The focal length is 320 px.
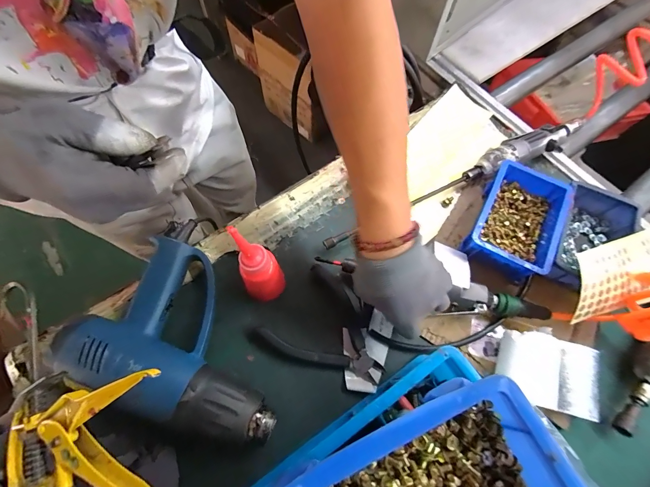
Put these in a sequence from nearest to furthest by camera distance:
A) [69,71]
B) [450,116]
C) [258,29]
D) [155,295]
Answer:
[69,71]
[155,295]
[450,116]
[258,29]

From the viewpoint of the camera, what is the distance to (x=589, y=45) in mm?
733

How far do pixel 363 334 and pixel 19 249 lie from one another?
4.665 ft

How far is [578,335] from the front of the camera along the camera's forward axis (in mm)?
413

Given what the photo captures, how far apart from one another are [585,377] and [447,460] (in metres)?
0.24

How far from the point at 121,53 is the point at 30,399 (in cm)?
30.7

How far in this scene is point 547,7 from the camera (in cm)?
73.3

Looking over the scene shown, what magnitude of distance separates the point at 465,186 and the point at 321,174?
0.23 meters

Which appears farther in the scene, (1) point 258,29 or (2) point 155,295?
(1) point 258,29

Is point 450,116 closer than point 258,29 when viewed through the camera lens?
Yes

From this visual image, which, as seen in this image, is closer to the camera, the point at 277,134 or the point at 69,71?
the point at 69,71

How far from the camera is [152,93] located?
1.356 ft

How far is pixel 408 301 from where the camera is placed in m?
0.32

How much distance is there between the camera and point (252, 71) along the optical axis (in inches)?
63.72

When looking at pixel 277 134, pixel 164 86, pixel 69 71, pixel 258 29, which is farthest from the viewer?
pixel 277 134

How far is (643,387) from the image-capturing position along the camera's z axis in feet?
1.20

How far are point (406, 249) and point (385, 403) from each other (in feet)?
0.48

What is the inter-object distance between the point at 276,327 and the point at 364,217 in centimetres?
20.2

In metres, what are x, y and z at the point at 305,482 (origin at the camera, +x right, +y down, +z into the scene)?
(-0.013, 0.158, 0.213)

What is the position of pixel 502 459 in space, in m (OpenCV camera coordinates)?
(0.136, 0.166, 0.246)

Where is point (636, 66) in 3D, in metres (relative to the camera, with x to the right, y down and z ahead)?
(0.467, -0.266, 0.481)

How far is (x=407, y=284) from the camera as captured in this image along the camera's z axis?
319 millimetres

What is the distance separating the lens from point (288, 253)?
44.5 cm
